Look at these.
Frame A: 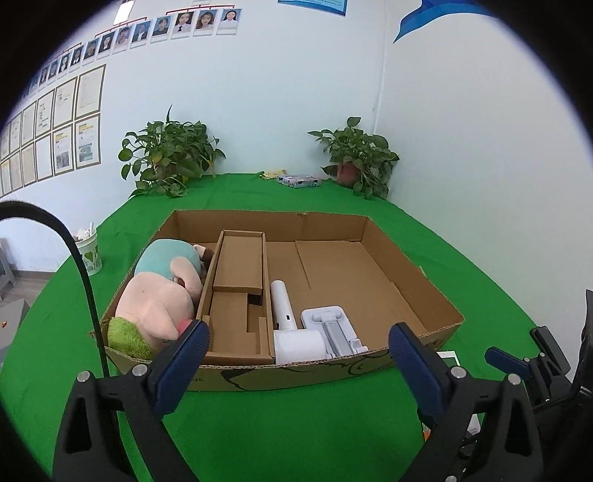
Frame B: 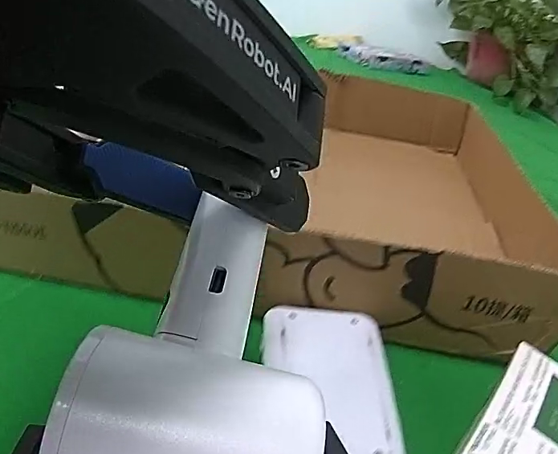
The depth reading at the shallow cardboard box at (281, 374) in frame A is 19.9 cm.
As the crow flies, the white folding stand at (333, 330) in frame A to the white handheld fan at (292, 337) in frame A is 7.3 cm.
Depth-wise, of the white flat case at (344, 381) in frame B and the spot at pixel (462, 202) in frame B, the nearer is the white flat case at (344, 381) in frame B.
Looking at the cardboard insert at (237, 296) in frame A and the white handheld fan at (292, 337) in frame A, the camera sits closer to the white handheld fan.
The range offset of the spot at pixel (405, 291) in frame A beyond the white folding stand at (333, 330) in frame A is 9.7 cm.
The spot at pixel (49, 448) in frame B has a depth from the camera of 8.1 cm.
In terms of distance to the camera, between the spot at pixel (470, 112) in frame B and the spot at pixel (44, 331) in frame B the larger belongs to the spot at pixel (470, 112) in frame B.
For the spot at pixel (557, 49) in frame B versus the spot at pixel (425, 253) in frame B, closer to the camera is the spot at pixel (425, 253) in frame B.
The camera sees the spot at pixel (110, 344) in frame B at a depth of 10.0 cm.
